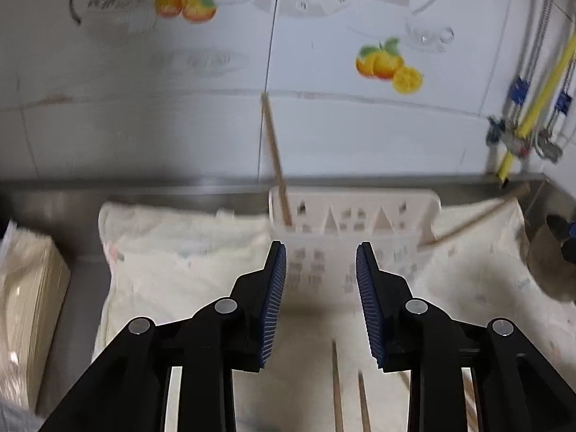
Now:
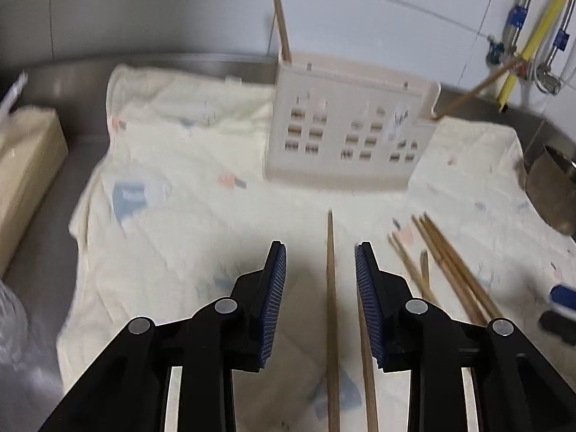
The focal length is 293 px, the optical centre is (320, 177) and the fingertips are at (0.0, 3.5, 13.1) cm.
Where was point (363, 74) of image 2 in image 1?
[359, 203]
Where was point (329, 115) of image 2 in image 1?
[328, 251]
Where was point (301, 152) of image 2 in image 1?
[304, 284]
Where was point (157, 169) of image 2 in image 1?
[162, 304]
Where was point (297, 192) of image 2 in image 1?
[302, 321]
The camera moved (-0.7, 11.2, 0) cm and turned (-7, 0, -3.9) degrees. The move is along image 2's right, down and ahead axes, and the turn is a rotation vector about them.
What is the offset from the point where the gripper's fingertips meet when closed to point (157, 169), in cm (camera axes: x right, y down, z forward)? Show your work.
Same point in image 1: (162, 304)
Lens distortion: too large to triangulate
Depth by eye ≈ 29.6 cm
Right of the camera ≈ -18.6 cm
Down from the camera ≈ -0.9 cm
Offset = (right, down, depth) - fingertips = (-18.6, -0.9, 29.6) - (0.0, 3.5, 13.1) = (-18.6, -4.4, 16.5) cm
Between the fingers? no
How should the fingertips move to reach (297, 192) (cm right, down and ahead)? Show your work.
Same point in image 1: (302, 321)
Lens distortion: too large to triangulate
Depth by eye ≈ 33.5 cm
Right of the camera = (x - centre x) · depth / focal length = (297 - 320) · 33.5 / 293 = -2.6 cm
Down from the camera = (y - centre y) · depth / focal length = (192 - 177) · 33.5 / 293 = 1.7 cm
Offset = (right, down, depth) - fingertips = (-2.6, 1.7, 33.5) - (0.0, 3.5, 13.1) = (-2.6, -1.8, 20.4) cm
Between the fingers? no
